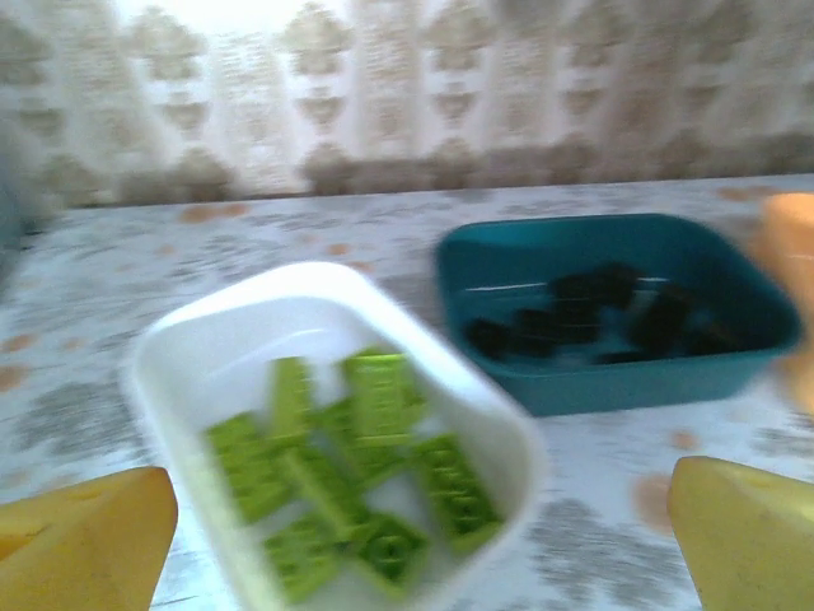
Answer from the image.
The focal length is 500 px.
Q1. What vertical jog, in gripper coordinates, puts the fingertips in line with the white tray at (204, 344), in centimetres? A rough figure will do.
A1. Down 10 centimetres.

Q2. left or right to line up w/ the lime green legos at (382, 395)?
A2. Left.

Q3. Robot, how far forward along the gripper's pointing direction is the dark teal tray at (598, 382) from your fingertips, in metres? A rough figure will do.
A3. 0.18 metres.

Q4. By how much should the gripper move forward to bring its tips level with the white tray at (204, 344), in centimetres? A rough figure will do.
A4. 23 centimetres.

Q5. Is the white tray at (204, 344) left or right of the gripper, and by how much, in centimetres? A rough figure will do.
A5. Left 15 centimetres.

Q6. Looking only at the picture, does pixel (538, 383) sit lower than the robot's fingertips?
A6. No.

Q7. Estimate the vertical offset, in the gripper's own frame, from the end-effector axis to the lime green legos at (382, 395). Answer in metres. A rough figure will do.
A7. Down 0.12 metres.

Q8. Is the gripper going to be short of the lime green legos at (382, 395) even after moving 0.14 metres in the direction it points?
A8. Yes.

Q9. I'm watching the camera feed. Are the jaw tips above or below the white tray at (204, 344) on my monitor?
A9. Below.

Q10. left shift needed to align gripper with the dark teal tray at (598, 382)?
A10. No.

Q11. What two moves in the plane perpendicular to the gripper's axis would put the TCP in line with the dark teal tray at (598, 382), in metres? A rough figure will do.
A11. Right 0.11 metres and down 0.10 metres.

